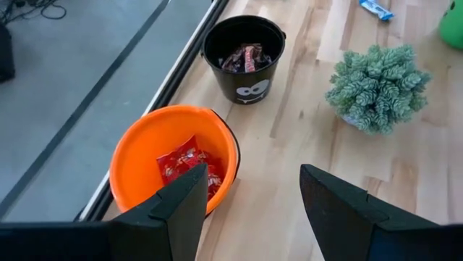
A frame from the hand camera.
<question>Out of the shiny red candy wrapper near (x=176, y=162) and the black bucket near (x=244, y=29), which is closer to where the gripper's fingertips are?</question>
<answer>the shiny red candy wrapper</answer>
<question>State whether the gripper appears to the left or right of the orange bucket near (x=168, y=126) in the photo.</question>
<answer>right</answer>
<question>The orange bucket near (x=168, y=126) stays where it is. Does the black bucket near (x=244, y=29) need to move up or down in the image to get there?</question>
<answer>down</answer>
